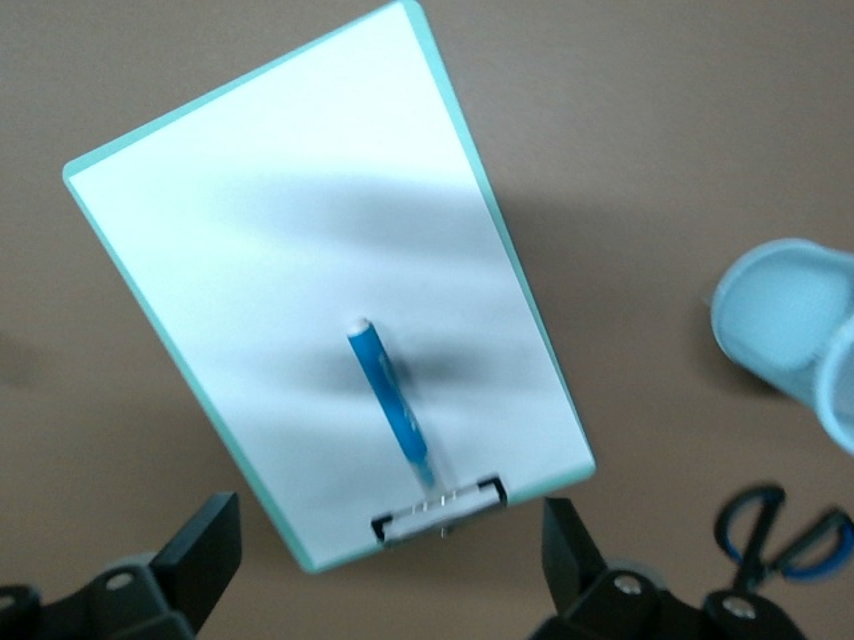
(1) Imagine someone sliding the marker at (390, 400) over to the light-blue cup at (794, 320). Right or left, in the image?
[A] right [B] left
Solution: A
(2) Is a 0.3 metres forward movement of the gripper going to overshoot the light-blue cup at (794, 320) with the fingertips?
[A] Yes [B] No
Solution: A
